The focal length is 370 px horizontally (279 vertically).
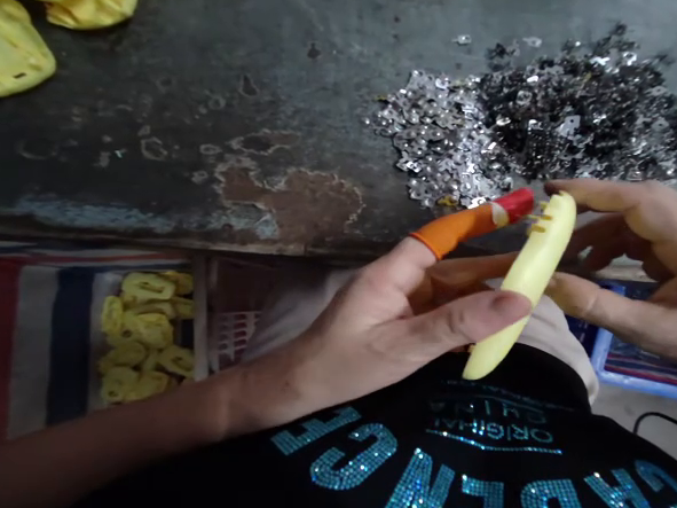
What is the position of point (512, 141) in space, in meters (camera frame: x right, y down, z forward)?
(0.113, -0.098, 0.230)

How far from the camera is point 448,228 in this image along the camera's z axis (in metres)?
0.162

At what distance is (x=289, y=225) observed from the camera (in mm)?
262

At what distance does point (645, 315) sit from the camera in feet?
0.413

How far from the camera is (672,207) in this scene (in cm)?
12.1

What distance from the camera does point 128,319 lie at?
1020mm

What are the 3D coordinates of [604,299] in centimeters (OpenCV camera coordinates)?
(11.3, 2.5, 13.6)

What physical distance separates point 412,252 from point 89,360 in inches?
43.55

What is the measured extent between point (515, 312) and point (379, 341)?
55mm

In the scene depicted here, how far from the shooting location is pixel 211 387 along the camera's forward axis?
7.19 inches

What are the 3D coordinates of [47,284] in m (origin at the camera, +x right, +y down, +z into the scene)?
(-0.580, 0.090, 0.951)

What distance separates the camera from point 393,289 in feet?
0.514

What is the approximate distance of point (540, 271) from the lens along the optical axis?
135mm

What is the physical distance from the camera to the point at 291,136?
0.900ft
